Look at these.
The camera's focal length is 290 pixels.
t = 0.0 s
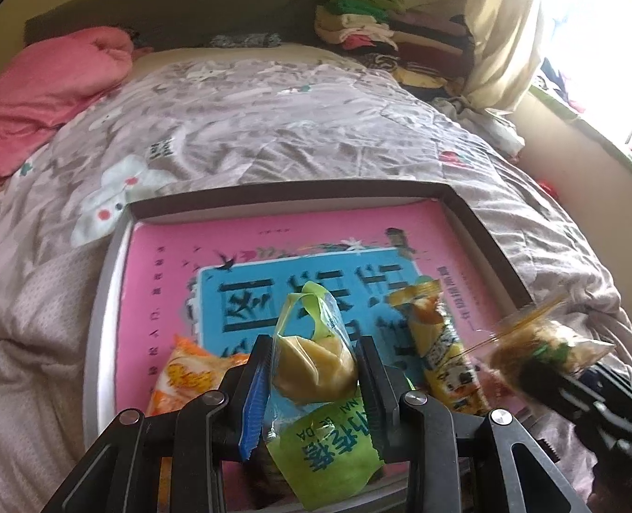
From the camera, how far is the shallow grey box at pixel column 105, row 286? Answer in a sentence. I'd estimate 15.0 centimetres.
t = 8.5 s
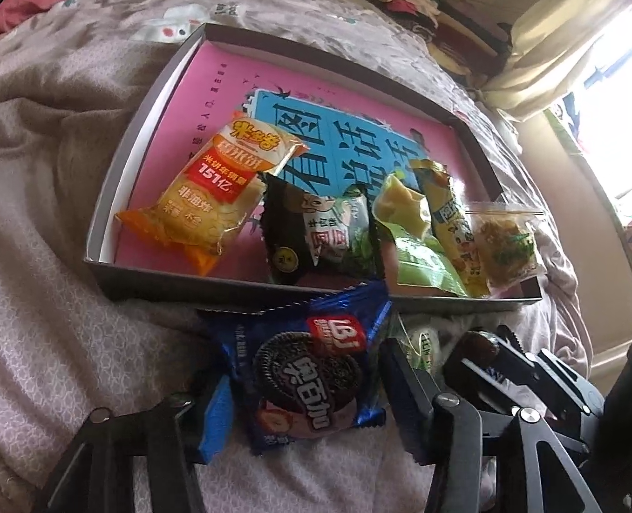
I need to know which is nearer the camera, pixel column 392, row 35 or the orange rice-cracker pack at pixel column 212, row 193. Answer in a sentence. It looks like the orange rice-cracker pack at pixel column 212, row 193 is nearer.
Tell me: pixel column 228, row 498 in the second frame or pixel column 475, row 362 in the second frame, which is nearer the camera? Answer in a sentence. It looks like pixel column 228, row 498 in the second frame is nearer.
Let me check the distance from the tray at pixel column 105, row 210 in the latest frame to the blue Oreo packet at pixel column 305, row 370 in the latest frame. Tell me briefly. roughly 9.5 centimetres
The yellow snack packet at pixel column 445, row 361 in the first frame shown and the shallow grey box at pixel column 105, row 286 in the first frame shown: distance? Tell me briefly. Somewhere around 21.7 centimetres.
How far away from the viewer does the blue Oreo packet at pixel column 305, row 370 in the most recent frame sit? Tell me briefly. Close to 9.2 centimetres.
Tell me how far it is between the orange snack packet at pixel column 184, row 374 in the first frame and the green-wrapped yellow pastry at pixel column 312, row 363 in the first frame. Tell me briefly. Just about 7.4 centimetres.
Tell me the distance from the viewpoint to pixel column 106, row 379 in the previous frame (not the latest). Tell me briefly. Approximately 12.4 centimetres.
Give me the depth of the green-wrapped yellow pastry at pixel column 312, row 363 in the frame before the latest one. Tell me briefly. Maybe 9.7 centimetres.
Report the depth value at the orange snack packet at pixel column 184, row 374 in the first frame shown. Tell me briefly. Approximately 12.5 centimetres.
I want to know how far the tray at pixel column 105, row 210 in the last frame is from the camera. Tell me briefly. 8.7 centimetres.
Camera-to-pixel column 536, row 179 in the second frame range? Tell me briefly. Roughly 129.2 centimetres from the viewpoint.
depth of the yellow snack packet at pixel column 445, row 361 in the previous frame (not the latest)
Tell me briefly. Estimated at 14.8 centimetres.
